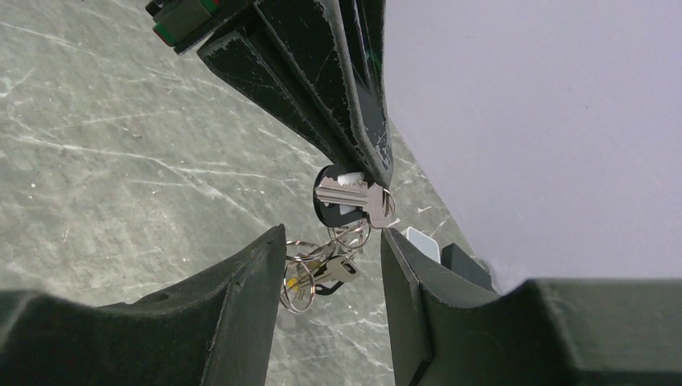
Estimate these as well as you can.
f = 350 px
Guess how far the spot at 18,240 is from the lens. Round it.
Answer: approx. 0.26 meters
In this picture, how far from the camera is the spot at 115,38? Round it.
Answer: approx. 0.41 meters
The spot at 529,77 or the spot at 80,300, which one's closer?
Answer: the spot at 80,300
Hey, which is nearer the camera, the spot at 404,174 or the spot at 358,29?
Answer: the spot at 358,29
So how far is the spot at 18,240 from the spot at 115,38? Round it.
Answer: approx. 0.26 meters
